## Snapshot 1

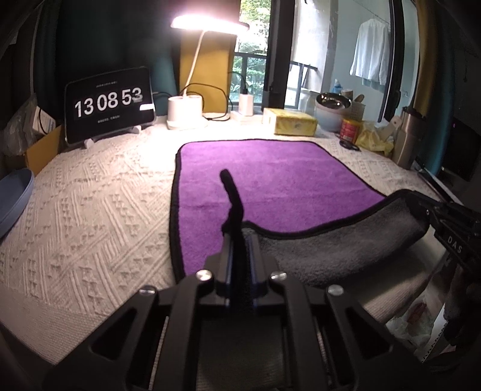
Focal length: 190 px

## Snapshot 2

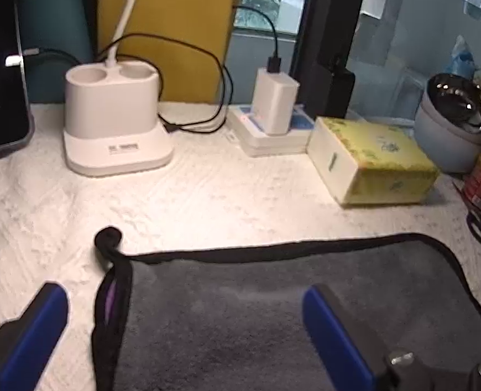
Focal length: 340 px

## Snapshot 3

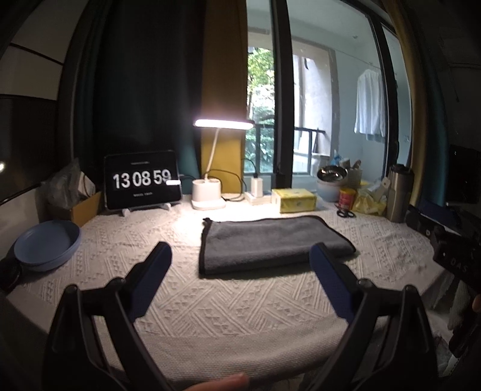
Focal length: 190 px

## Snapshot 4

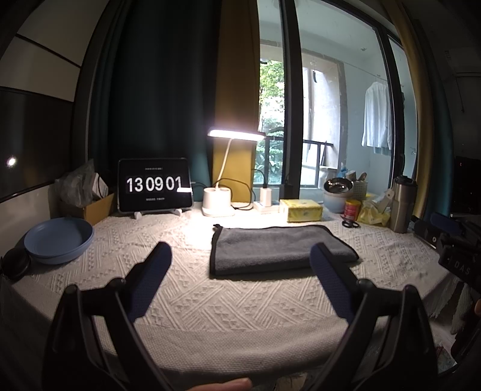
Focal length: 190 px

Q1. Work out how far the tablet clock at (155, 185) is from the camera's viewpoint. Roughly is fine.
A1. 55 centimeters

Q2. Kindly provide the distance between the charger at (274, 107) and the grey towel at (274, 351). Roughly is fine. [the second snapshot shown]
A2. 23 centimeters

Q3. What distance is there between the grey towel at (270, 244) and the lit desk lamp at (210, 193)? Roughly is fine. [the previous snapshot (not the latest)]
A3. 30 centimeters

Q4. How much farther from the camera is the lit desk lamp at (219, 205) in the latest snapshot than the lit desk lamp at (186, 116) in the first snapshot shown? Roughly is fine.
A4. 17 centimeters

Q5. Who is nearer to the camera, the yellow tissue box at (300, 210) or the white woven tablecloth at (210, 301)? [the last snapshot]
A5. the white woven tablecloth

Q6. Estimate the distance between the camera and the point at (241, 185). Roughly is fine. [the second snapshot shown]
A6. 31 centimeters

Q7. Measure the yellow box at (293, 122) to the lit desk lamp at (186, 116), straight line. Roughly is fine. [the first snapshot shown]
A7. 27 centimeters

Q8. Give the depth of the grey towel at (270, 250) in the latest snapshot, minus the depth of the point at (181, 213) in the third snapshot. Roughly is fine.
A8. -15 centimeters

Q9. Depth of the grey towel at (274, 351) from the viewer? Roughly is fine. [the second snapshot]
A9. 18 centimeters

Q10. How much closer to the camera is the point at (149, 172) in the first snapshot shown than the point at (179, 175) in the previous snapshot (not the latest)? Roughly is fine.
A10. 35 centimeters

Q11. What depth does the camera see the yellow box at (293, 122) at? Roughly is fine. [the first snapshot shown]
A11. 41 centimeters

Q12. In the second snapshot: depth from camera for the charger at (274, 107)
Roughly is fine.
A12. 33 centimeters

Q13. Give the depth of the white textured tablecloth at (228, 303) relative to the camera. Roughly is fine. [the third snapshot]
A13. 22 centimeters

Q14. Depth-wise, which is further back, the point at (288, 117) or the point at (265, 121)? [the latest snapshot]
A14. the point at (265, 121)

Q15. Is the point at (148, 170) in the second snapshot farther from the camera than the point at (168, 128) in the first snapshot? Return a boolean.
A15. false

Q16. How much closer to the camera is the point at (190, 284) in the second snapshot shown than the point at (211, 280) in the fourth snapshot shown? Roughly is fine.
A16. 8 centimeters

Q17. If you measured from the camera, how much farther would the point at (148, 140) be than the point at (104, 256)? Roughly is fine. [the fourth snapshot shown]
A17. 29 centimeters

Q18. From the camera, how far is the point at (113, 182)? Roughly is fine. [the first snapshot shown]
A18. 22 centimeters

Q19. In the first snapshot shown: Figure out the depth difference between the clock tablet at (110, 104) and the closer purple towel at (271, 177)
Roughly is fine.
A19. 9 centimeters

